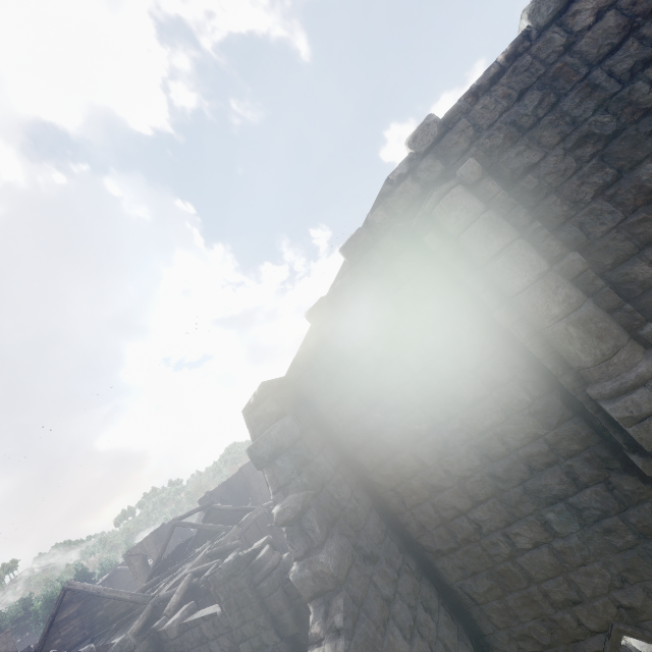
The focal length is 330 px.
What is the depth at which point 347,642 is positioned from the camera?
13.5ft

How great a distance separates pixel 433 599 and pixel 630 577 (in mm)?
2996

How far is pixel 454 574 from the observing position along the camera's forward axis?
596 cm

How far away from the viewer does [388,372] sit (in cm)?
620

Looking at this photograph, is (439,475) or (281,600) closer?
(439,475)

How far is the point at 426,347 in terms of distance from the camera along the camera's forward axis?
5.88 m

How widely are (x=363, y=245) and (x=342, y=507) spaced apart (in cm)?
475

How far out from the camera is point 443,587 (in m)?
6.06

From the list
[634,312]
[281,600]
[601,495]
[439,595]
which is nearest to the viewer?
[634,312]

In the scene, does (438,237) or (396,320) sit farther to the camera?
(396,320)

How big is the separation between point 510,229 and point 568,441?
3.40 metres

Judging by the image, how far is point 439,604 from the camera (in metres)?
5.78

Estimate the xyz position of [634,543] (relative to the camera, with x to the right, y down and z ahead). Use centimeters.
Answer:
(457, 323, 484)

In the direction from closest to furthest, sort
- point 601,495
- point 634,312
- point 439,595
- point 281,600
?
point 634,312 < point 601,495 < point 439,595 < point 281,600

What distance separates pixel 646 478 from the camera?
4.72 metres

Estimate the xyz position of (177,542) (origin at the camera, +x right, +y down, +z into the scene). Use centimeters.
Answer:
(-1859, 2714, 4088)

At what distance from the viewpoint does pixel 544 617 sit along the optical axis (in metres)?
5.40

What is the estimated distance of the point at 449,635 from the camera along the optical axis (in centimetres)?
546

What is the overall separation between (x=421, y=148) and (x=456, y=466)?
221 inches

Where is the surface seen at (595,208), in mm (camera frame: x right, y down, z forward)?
(3923, -1713, 4746)

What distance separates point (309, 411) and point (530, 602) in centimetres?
495

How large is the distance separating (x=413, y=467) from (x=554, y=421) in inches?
98.0

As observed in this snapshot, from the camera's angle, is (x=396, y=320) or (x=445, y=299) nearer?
(x=445, y=299)
